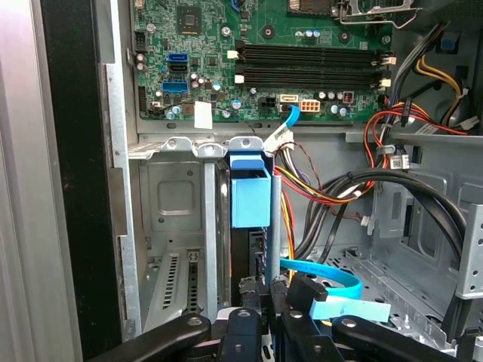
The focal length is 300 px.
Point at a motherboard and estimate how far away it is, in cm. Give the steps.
Position in the image: (252, 58)
Endpoints: (133, 61), (392, 61)
Apparent span = 392 − 133 = 259 px
Physical span ≈ 24.0 cm
Distance = focal length × physical span ÷ apparent span = 300 × 24.0 ÷ 259 = 27.8 cm
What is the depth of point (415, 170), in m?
0.266
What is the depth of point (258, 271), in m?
0.169
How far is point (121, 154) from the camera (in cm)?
13.4
